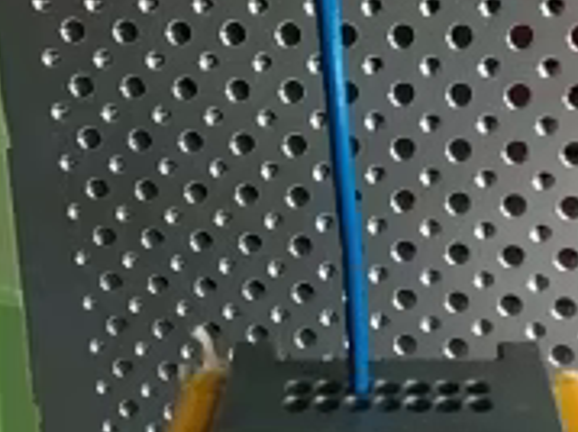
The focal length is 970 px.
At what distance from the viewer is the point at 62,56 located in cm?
36.9

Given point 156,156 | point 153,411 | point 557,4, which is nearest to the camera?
point 557,4

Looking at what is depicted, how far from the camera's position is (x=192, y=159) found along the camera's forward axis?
37.1 centimetres

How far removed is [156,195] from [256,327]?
0.066 m

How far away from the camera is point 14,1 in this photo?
366 mm

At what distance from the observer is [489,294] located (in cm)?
36.0

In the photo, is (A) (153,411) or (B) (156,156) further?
(A) (153,411)

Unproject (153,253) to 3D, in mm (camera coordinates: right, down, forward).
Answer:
(-53, 15, 390)

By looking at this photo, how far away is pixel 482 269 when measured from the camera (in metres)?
0.357

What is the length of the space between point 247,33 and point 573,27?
112mm

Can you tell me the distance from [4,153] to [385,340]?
0.541ft

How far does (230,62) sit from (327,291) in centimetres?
9.4

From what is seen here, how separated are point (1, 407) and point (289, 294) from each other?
14.8 cm

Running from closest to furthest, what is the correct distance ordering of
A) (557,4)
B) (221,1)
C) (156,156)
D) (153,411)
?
(557,4), (221,1), (156,156), (153,411)

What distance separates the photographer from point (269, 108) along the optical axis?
1.167 feet

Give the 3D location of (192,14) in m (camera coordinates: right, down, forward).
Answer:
(-0.034, -0.071, 0.350)

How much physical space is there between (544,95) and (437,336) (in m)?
0.103

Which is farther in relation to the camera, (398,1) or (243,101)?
(243,101)

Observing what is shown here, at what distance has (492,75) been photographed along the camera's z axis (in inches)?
13.03

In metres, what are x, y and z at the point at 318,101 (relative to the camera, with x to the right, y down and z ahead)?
(0.011, -0.041, 0.349)

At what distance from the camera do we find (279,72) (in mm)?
350

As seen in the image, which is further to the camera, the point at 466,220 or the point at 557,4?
the point at 466,220

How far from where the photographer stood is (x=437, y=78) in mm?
336
